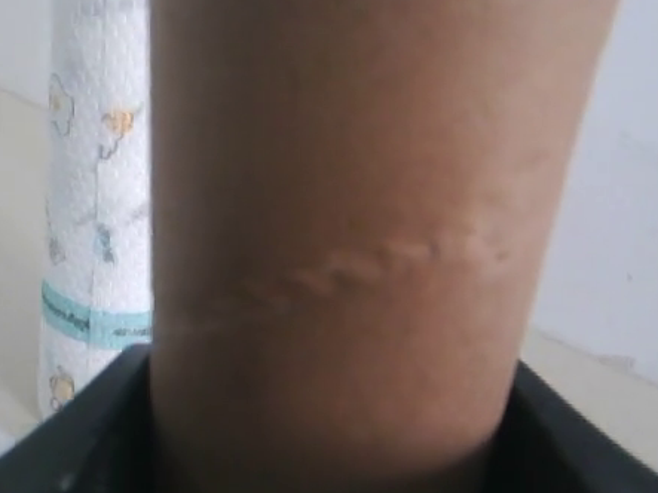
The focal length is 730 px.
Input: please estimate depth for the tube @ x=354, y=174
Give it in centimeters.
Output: 7 centimeters.
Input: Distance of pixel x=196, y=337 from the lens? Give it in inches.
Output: 3 inches.
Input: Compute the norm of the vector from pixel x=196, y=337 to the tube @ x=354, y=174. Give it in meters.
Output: 0.03 meters.
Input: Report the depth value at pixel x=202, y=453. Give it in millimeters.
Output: 89 millimeters.
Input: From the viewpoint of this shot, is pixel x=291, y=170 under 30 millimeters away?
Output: No.
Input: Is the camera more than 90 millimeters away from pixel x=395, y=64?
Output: No.
